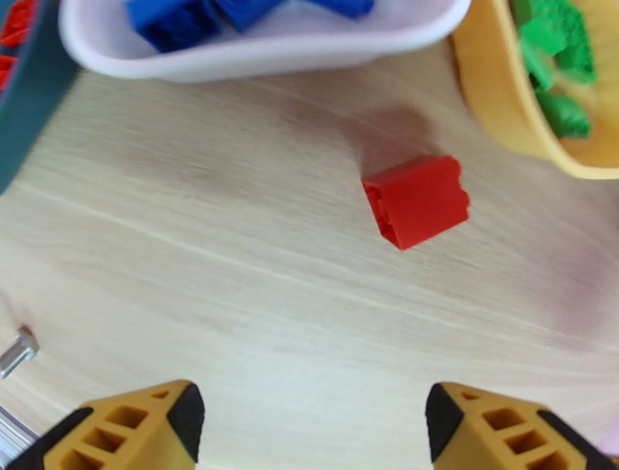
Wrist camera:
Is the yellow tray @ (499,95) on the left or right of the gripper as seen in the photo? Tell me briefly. The yellow tray @ (499,95) lies to the gripper's right.
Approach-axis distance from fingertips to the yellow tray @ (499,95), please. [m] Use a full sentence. For the fingertips to be even with the yellow tray @ (499,95), the arm must advance 0.069 m.
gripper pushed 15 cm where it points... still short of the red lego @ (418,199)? nope
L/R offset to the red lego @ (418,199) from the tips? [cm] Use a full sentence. Laterally, the red lego @ (418,199) lies away from the gripper tips by 4.4 cm right.
